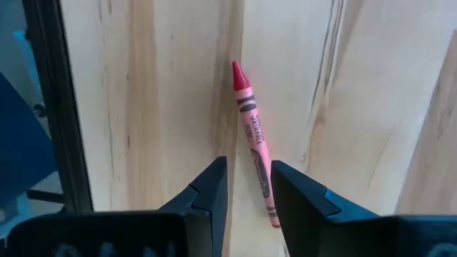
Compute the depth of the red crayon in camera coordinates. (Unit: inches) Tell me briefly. In camera coordinates, the red crayon has a depth of 4.7 inches.
